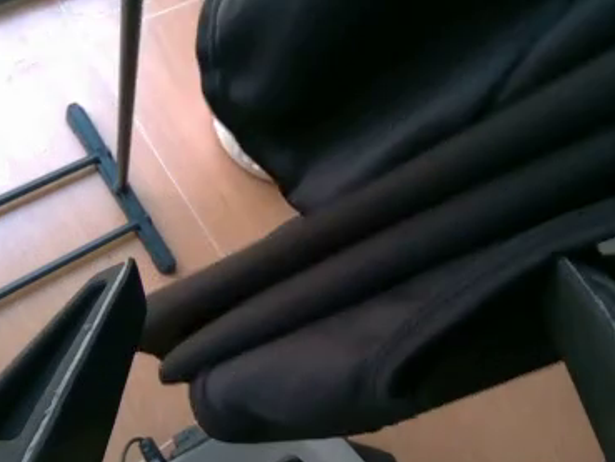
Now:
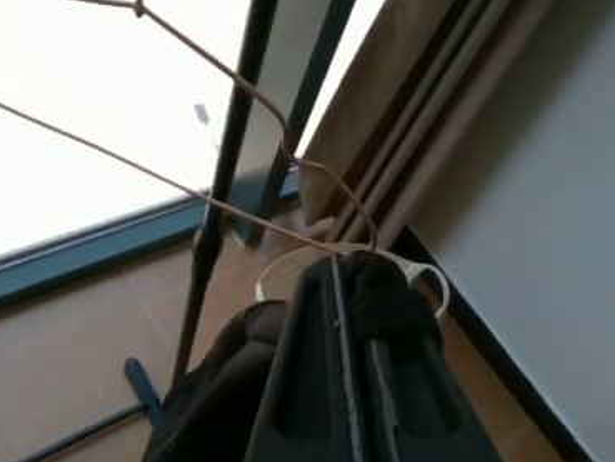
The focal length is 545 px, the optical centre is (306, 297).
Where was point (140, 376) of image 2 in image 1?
[86, 124]
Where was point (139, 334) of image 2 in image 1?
[81, 76]
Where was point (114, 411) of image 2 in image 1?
[61, 164]
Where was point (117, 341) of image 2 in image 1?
[55, 82]
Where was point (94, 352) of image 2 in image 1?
[28, 95]
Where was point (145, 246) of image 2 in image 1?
out of view
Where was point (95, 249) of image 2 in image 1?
out of view
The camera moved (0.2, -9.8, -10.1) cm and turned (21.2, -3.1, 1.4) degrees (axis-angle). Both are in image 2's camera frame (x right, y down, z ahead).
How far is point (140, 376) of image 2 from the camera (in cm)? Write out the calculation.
Match in image 1: (86, 124)
Lens distortion: small
Corrected for the turn = (86, 124) rotated by (-21.2, 3.1, -1.4) degrees = (127, 337)
Disparity in y = 337 - 376 = -39 px
Pixels from centre = 337 - 297 = 40 px
Depth = (focal length * move down - pixels from centre * move ahead) / disparity = (545 * (-9.8) - 40 * (-10.1)) / (-39) = (-5341 - (-404)) / (-39) = -4937 / (-39) = 126.6 cm
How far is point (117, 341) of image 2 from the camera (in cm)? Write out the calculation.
Match in image 1: (55, 82)
Lens distortion: small
Corrected for the turn = (55, 82) rotated by (-21.2, 3.1, -1.4) degrees = (103, 301)
Disparity in y = 301 - 341 = -40 px
Pixels from centre = 301 - 297 = 4 px
Depth = (focal length * move down - pixels from centre * move ahead) / disparity = (545 * (-9.8) - 4 * (-10.1)) / (-40) = (-5341 - (-40.4)) / (-40) = -5300.6 / (-40) = 132.5 cm
